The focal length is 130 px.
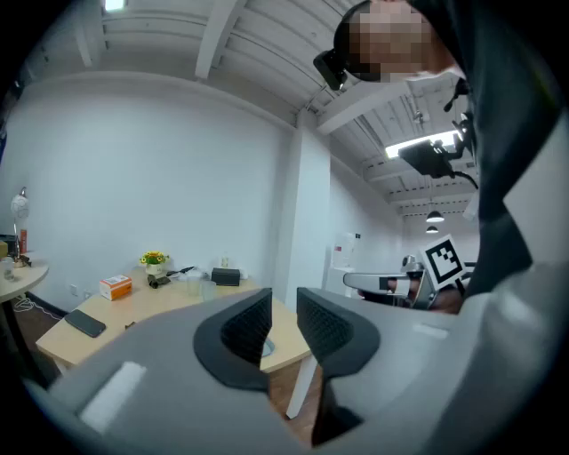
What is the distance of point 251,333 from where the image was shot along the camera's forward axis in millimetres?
80

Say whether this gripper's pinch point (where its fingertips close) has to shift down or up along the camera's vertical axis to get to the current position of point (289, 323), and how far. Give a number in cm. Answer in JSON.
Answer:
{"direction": "down", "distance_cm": 40.9}

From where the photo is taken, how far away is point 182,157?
95.4 cm

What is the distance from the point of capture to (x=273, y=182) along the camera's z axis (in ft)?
4.936

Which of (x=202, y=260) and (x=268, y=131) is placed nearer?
(x=202, y=260)

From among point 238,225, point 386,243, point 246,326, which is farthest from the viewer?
point 386,243

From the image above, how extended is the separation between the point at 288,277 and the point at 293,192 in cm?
90.8

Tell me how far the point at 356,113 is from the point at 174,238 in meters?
2.317

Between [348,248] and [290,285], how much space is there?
36.83 inches

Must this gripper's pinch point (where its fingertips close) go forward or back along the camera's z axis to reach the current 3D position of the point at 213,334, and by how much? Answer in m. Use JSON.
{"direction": "back", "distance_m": 0.062}

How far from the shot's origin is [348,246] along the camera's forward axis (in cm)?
167.3

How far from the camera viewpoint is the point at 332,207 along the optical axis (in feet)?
7.055

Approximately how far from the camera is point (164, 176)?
0.875m

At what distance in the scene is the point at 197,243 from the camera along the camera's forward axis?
1.049 m

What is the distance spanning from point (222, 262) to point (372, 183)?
12.726 feet

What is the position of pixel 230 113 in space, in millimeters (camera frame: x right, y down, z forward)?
(-607, -1255, 1176)

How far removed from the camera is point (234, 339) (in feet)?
0.206

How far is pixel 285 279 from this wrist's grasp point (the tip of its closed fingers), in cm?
130.3

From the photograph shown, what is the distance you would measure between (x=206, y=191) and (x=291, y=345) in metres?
1.264

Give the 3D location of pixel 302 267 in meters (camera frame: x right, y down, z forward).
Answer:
(0.190, 0.462, 1.394)

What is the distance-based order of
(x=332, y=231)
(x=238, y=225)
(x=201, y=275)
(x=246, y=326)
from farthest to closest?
(x=332, y=231)
(x=238, y=225)
(x=201, y=275)
(x=246, y=326)

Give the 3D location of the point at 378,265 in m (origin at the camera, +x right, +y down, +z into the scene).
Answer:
(2.647, 1.142, 3.267)

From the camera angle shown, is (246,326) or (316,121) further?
(316,121)

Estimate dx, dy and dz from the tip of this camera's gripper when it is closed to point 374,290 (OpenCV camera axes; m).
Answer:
(0.125, 0.043, 0.055)

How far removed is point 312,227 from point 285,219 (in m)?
0.316

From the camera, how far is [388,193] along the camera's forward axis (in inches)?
145.70
